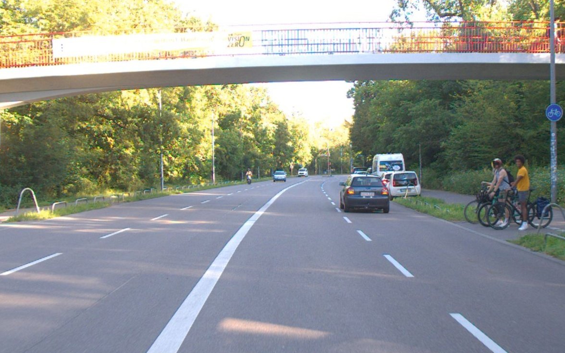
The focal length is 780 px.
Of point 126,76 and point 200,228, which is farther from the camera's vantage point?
point 126,76

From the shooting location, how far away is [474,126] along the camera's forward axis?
43.0m

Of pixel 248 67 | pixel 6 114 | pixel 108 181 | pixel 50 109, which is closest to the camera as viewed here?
pixel 248 67

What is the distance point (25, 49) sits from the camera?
1505 inches

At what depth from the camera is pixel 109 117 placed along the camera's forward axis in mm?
51005

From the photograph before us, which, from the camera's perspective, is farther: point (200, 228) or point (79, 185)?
point (79, 185)

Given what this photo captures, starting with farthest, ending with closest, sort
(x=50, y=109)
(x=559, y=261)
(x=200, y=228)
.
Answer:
(x=50, y=109)
(x=200, y=228)
(x=559, y=261)

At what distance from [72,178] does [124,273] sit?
31562 mm

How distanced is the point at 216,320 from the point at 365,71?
25.5 metres

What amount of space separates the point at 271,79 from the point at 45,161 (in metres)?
12.4

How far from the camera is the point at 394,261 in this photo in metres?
13.3

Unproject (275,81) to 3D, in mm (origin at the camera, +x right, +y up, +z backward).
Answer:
(-327, 3929, -33710)

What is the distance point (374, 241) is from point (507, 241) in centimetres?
305

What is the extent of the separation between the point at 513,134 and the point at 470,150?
13.0 feet

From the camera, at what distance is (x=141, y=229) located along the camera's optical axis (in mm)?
19483

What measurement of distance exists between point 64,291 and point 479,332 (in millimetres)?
5121

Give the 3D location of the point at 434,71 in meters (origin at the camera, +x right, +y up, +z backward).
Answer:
(6.40, 4.24, -32.69)

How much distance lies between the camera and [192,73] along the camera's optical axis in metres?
32.0

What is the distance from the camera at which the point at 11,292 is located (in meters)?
9.79

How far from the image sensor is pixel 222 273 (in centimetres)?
1150

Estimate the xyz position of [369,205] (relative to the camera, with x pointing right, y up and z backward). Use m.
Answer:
(3.14, -0.99, -28.04)

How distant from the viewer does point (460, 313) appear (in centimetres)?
847
